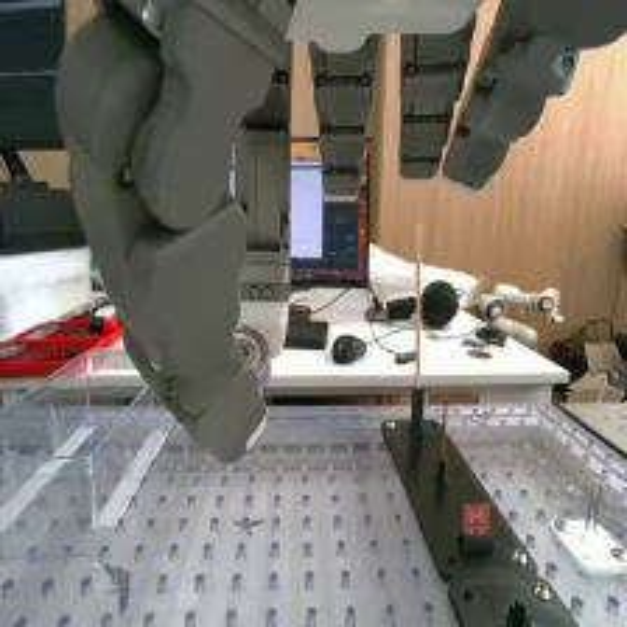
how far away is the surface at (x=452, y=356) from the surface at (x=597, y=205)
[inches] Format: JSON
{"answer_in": 103.5}
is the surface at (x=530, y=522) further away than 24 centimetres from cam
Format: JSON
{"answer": true}
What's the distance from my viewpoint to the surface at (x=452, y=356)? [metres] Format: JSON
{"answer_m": 0.876}
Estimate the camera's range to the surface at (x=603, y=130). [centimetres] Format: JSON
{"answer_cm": 266.8}
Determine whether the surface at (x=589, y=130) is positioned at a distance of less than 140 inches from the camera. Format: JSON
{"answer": true}
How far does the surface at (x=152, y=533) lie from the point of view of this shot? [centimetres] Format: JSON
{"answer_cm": 29.0}
